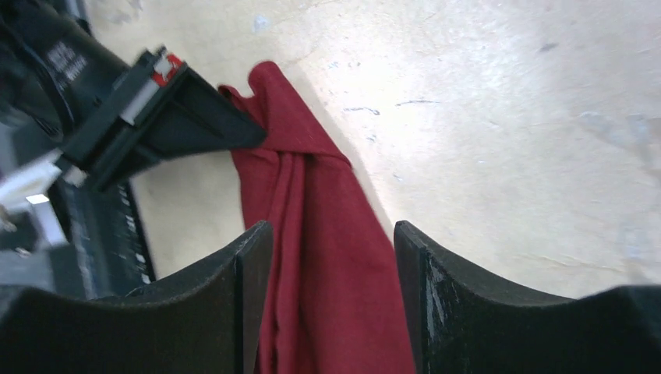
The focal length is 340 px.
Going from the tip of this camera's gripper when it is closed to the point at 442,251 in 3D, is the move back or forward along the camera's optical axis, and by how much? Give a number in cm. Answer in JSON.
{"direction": "back", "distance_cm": 4.4}

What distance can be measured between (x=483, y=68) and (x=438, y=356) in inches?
8.67

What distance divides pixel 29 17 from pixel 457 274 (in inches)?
9.46

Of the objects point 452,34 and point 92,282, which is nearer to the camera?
point 452,34

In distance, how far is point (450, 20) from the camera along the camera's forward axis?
0.833ft

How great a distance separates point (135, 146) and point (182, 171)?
0.337ft

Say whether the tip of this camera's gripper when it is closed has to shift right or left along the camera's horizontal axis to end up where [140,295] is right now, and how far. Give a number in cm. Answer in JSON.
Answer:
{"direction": "left", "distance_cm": 3.9}

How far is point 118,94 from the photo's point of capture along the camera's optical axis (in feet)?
0.625

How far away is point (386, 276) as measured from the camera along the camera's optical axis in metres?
0.237

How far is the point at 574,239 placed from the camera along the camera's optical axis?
219mm

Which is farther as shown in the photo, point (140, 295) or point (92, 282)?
point (92, 282)

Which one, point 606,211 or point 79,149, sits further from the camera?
point 606,211

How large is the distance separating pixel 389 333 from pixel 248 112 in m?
0.200

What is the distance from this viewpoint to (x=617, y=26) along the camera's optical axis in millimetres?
222

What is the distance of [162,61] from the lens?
0.646ft

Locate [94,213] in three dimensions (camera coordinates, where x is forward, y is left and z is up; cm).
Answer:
(33.5, 24.2, -2.0)

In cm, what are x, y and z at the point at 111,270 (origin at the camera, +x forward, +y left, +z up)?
(32.3, 21.8, -7.5)

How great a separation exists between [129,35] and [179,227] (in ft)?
0.701

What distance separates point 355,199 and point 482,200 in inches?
3.53

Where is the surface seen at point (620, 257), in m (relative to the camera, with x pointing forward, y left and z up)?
(0.211, -0.179, -0.041)

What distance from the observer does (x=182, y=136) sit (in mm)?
235

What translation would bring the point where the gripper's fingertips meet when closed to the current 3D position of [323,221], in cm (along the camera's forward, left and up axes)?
(10.8, 0.9, -0.7)

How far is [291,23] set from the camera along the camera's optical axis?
0.963 ft

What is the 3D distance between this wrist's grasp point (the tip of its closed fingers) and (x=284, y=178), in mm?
115

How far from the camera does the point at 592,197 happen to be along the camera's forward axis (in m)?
0.218

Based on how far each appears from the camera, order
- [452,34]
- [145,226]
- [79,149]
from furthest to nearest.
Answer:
1. [145,226]
2. [452,34]
3. [79,149]

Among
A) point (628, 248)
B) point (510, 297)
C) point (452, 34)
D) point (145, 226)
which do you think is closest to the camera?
point (510, 297)
